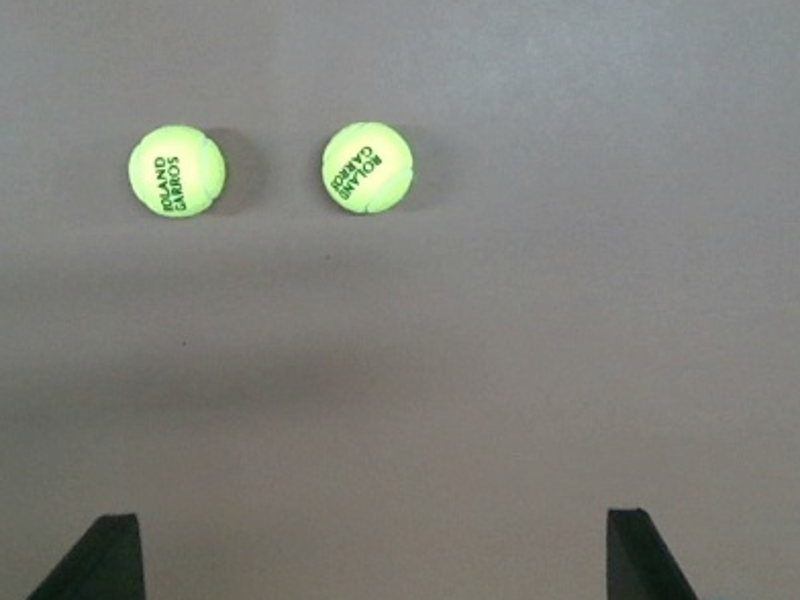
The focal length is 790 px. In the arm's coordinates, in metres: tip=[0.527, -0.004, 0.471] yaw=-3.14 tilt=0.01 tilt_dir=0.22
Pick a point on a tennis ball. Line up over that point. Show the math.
Tennis ball: at (174, 164)
Where the gripper would land: (412, 242)
Gap right in the image ≈ -0.169 m
Gap up in the image ≈ 0.066 m
Image right, in the arm's axes = (cos(yaw), sin(yaw)) = (cos(-3.14), sin(-3.14)) = (-1.000, -0.002)
Image up, in the arm's axes = (-sin(yaw), cos(yaw)) = (0.002, -1.000)
Move = gap right × image right + gap up × image up = -0.169 × (-1.000, -0.002) + 0.066 × (0.002, -1.000) = (0.169, -0.066) m
Goal = tip + move = (0.527, -0.004) + (0.169, -0.066) = (0.696, -0.070) m
Length of the move = √(0.169² + (-0.066)²) = 0.181 m
Lined up already (within 0.02 m)? 0.181 ≥ 0.02, so no
